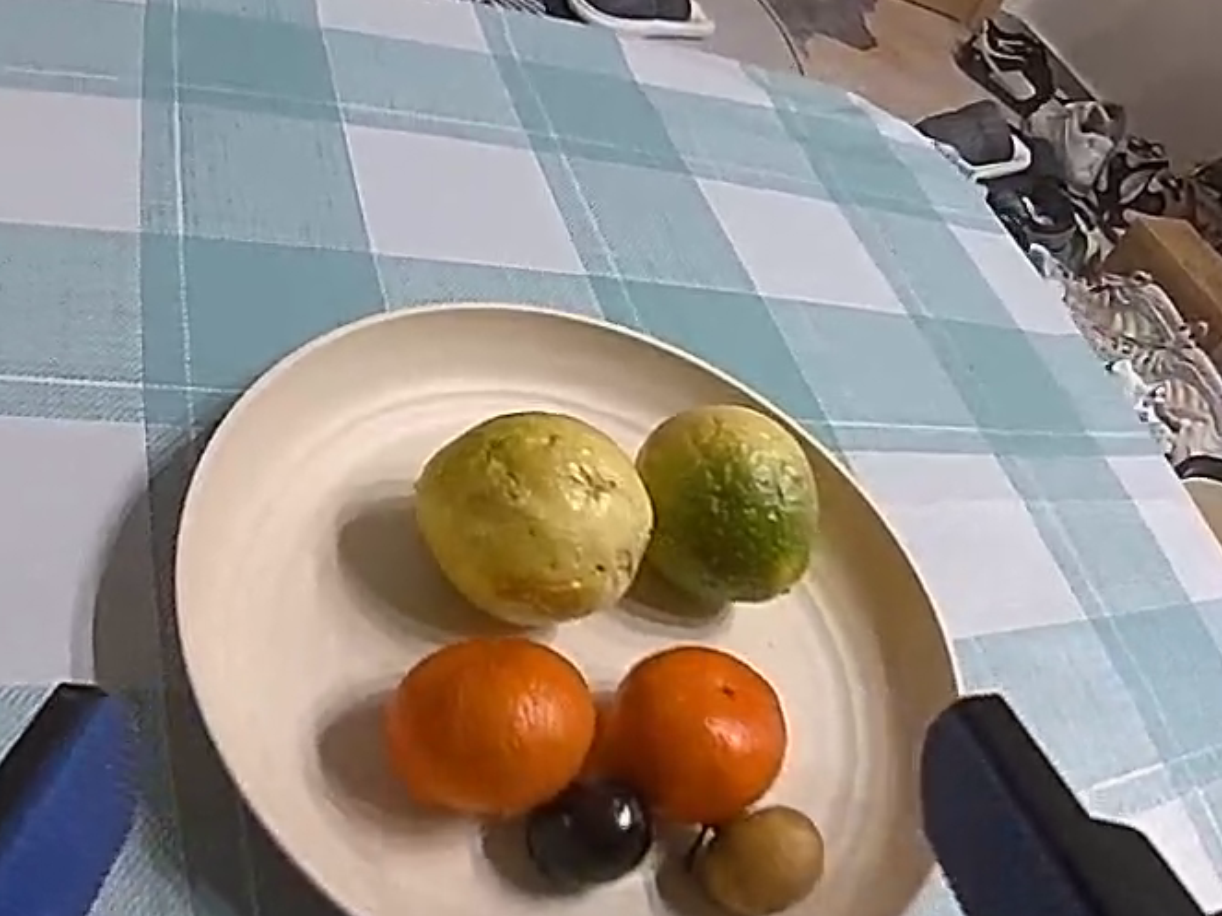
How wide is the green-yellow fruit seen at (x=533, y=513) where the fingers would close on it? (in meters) 0.056 meters
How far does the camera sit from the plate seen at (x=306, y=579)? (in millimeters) 300 millimeters
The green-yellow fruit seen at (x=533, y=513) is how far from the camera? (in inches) 11.1 inches
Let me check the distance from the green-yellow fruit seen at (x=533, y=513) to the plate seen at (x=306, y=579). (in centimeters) 6.7 centimeters
